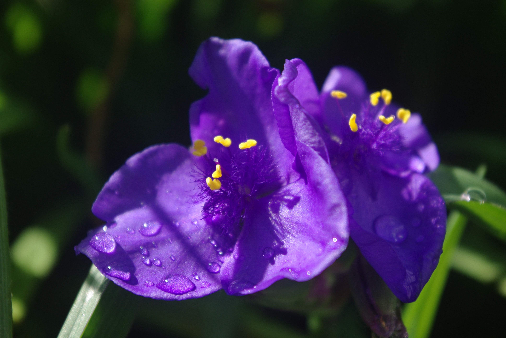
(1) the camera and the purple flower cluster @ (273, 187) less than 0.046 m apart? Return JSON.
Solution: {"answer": false}
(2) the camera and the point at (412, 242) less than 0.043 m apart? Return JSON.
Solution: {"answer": false}
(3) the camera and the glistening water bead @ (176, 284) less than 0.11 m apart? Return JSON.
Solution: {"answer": true}
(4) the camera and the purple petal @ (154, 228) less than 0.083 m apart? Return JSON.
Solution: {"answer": true}
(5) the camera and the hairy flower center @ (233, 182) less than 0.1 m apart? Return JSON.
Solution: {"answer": true}
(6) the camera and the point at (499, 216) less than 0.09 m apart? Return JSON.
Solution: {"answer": true}
